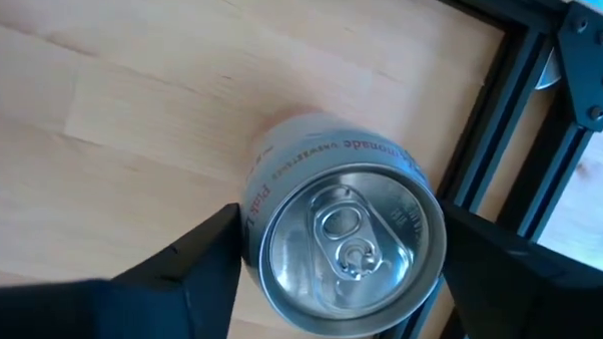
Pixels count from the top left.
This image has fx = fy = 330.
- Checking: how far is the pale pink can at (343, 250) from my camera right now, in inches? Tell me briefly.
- 3.6 inches, roughly.
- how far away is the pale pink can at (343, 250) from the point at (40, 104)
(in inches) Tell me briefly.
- It comes to 7.3 inches.
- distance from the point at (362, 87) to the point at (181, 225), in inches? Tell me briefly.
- Somewhere around 5.5 inches.
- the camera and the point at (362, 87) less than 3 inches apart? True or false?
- False
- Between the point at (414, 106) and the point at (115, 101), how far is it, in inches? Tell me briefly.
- I'd say 6.9 inches.
